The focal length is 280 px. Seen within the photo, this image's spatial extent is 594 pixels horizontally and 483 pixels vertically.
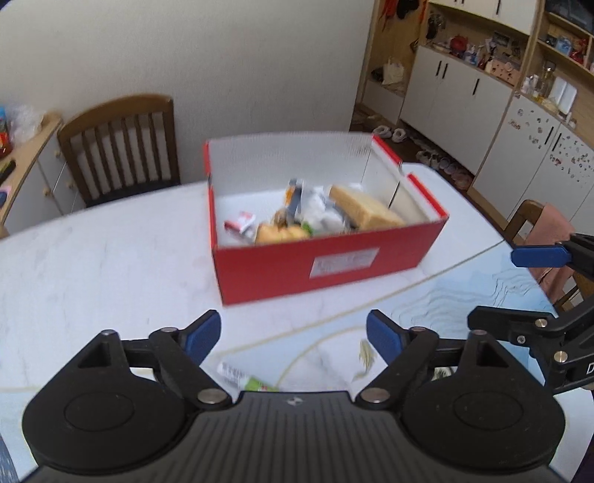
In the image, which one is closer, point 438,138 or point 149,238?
point 149,238

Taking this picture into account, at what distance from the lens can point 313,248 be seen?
0.903 feet

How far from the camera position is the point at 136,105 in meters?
0.764

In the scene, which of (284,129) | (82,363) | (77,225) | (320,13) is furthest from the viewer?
(284,129)

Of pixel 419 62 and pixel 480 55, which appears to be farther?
pixel 419 62

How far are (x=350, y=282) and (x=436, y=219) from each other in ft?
0.467

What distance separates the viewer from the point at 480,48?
1515 mm

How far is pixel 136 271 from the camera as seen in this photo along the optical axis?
34.3cm

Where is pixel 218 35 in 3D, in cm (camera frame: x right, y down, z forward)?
(-27.2, -76.8, 76.2)

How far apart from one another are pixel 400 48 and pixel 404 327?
296.1cm

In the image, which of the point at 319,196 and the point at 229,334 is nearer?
the point at 229,334

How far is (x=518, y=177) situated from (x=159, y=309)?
7.283 ft

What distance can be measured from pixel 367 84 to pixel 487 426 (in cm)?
330.0

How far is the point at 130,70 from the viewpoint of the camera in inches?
27.96

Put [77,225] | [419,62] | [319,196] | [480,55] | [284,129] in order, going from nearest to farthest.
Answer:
1. [319,196]
2. [77,225]
3. [284,129]
4. [480,55]
5. [419,62]

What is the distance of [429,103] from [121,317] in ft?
8.588

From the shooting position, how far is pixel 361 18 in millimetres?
873

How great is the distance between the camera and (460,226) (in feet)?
1.568

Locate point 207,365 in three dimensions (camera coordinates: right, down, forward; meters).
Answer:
(-0.095, 0.130, 0.276)

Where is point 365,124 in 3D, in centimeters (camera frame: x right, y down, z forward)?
(72.6, -124.3, 254.1)

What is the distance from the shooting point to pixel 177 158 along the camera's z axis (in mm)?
1078

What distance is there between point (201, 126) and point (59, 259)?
865mm

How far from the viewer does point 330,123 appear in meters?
1.279
